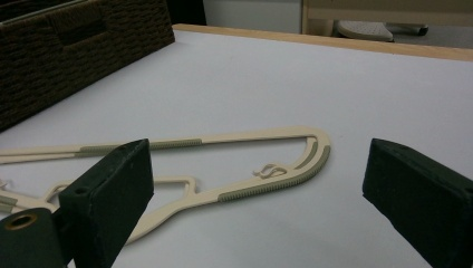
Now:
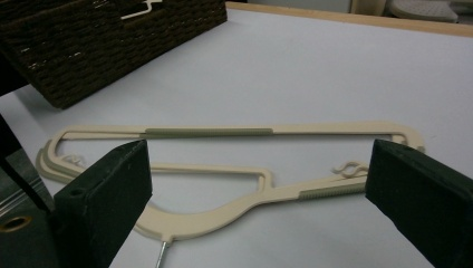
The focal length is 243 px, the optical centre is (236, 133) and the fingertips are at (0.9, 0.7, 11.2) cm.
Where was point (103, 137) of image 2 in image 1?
[34, 159]
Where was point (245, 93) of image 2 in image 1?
[183, 108]
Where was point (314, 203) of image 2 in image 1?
[233, 204]
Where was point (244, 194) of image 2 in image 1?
[169, 202]
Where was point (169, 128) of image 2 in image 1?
[103, 145]
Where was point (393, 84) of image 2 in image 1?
[313, 93]
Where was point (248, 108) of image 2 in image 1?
[183, 122]
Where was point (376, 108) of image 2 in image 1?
[296, 115]
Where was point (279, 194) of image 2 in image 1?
[200, 199]
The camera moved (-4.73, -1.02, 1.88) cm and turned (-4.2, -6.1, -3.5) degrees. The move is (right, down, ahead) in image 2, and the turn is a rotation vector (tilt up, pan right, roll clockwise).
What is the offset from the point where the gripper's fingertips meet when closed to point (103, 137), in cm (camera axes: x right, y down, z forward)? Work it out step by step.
In image 1: (34, 159)
Lens distortion: small
Without the rotation = (34, 159) rotated by (4.2, 6.1, 3.5) degrees = (74, 129)
Shift in x = 74 − 103 = -29 px
Pixels from centre = 74 − 236 = -162 px
Depth = (focal length × move right − pixels from centre × move ahead) ÷ shift = (243 × (-4.73) − (-162) × 1.88) ÷ (-29) = (-1149.39 − (-304.56)) ÷ (-29) = -844.83 ÷ (-29) = 29.1 cm
Right of the camera = (x − centre x) × depth ÷ focal length = (103 − 236) × 29.1 ÷ 243 = -15.9 cm
Down from the camera = (y − centre y) × depth ÷ focal length = (137 − 133) × 29.1 ÷ 243 = 0.5 cm
From the fingertips = (right, down, depth) − fingertips = (-15.9, 0.5, 29.1) − (0.9, 0.7, 11.2) = (-16.8, -0.2, 17.9) cm
If I closed now, would that point be between the fingertips? no
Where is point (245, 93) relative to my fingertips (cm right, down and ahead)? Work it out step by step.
In image 1: (183, 108)
Lens distortion: small
Without the rotation = (183, 108) rotated by (4.2, 6.1, 3.5) degrees = (211, 88)
Shift in x = 211 − 245 = -34 px
Pixels from centre = 211 − 236 = -25 px
Depth = (focal length × move right − pixels from centre × move ahead) ÷ shift = (243 × (-4.73) − (-25) × 1.88) ÷ (-34) = (-1149.39 − (-47)) ÷ (-34) = -1102.39 ÷ (-34) = 32.4 cm
Right of the camera = (x − centre x) × depth ÷ focal length = (245 − 236) × 32.4 ÷ 243 = 1.2 cm
Down from the camera = (y − centre y) × depth ÷ focal length = (93 − 133) × 32.4 ÷ 243 = -5.3 cm
From the fingertips = (right, down, depth) − fingertips = (1.2, -5.3, 32.4) − (0.9, 0.7, 11.2) = (0.3, -6.0, 21.2) cm
If I closed now, would that point be between the fingertips? no
